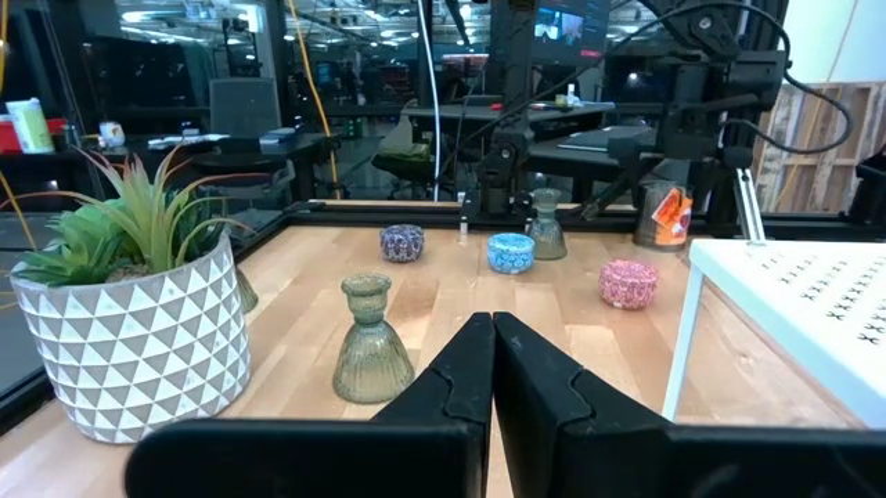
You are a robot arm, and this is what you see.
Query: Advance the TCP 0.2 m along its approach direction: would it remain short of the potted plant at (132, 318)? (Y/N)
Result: N.
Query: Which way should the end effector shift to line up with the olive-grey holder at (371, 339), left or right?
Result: From what I can see, left.
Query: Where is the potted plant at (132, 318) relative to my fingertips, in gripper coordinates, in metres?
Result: It's 0.214 m to the left, 0.082 m down and 0.158 m forward in the gripper's frame.
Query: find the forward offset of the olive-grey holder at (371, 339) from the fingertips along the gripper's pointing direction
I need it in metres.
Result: Roughly 0.214 m ahead of the tips.
